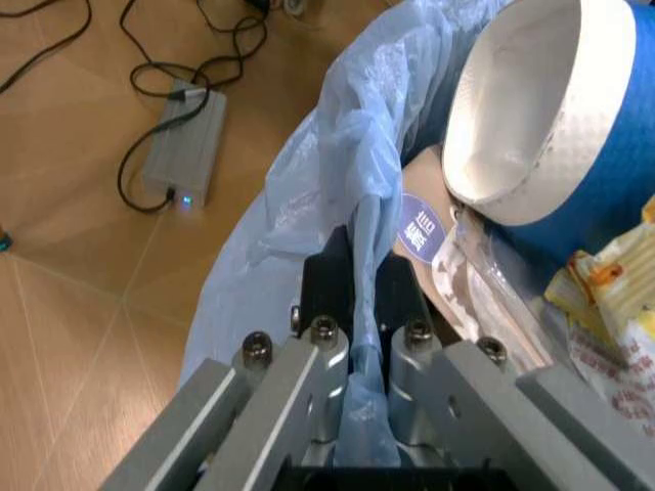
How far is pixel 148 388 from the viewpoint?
0.603 meters

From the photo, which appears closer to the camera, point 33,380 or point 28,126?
point 33,380

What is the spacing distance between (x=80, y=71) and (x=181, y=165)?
0.342m

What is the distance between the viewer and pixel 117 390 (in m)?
0.585

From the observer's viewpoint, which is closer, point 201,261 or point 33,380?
point 33,380

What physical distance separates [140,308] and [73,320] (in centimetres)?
11.0

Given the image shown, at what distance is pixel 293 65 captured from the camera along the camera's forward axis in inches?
41.88

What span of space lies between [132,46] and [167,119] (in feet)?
0.831

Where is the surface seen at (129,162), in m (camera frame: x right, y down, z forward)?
(-0.448, -0.146, 0.756)

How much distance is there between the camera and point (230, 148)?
86.3 cm

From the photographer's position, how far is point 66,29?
0.850 meters

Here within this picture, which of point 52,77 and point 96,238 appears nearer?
point 96,238

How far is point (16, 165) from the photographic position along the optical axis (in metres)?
0.681

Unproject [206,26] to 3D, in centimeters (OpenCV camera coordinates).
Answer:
(-36.6, -50.9, 101.6)

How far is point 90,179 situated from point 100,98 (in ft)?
0.605

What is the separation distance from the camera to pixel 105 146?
2.480 ft

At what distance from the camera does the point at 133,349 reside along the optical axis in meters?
0.618
